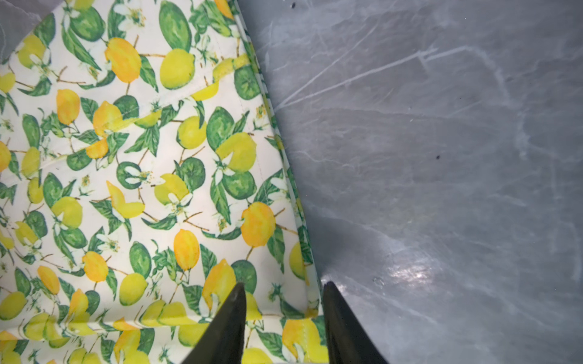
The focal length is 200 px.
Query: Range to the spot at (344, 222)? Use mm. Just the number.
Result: 123
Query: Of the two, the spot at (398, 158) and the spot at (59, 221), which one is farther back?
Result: spot at (59, 221)
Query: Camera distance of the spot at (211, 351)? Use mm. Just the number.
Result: 59
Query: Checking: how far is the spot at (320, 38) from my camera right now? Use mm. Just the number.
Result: 122
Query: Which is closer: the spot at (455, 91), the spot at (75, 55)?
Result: spot at (455, 91)
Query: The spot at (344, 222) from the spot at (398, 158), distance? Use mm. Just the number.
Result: 46
